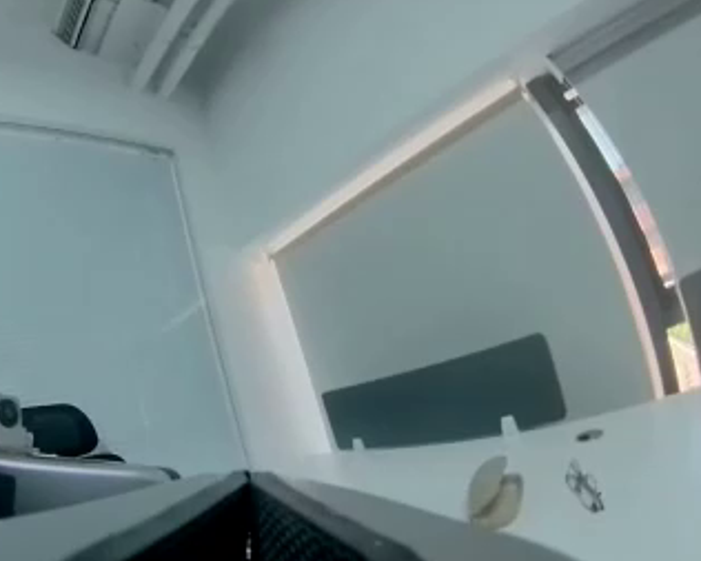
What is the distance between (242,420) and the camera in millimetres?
1250

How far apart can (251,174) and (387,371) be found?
1119 mm

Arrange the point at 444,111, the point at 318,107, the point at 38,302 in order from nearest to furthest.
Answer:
the point at 38,302, the point at 444,111, the point at 318,107

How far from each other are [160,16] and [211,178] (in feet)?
3.395

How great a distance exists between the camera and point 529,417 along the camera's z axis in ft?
2.809

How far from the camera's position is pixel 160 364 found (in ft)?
3.567

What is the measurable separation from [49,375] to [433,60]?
1665 mm

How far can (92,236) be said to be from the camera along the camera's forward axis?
1.055 metres

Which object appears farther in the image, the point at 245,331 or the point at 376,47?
the point at 245,331

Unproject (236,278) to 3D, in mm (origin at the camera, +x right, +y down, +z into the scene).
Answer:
(-536, -15, 1522)

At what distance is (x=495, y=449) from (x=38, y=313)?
4.811ft

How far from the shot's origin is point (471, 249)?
114.4cm

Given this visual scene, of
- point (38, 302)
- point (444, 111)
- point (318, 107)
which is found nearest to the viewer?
point (38, 302)

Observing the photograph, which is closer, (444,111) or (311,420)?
(444,111)

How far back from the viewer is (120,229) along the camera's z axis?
116.5 centimetres

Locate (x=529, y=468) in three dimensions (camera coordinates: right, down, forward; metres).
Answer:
(0.408, 0.391, 0.663)

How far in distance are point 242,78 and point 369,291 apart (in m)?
1.366

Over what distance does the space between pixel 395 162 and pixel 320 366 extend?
914 millimetres

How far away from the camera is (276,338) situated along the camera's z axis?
1.543 meters

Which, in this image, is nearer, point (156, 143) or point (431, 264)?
point (431, 264)

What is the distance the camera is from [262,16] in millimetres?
1576

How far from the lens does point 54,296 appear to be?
864mm

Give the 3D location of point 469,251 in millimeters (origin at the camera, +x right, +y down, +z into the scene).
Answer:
(398, -97, 1150)
